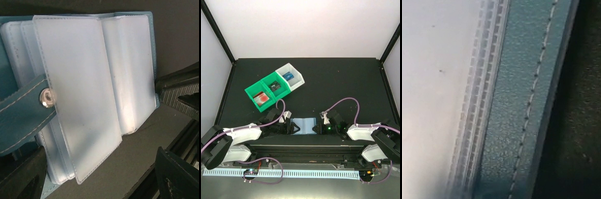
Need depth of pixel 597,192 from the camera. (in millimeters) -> 88 mm
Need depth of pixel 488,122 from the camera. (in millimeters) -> 92 mm
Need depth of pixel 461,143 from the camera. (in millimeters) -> 95 mm
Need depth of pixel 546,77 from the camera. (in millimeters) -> 86 mm
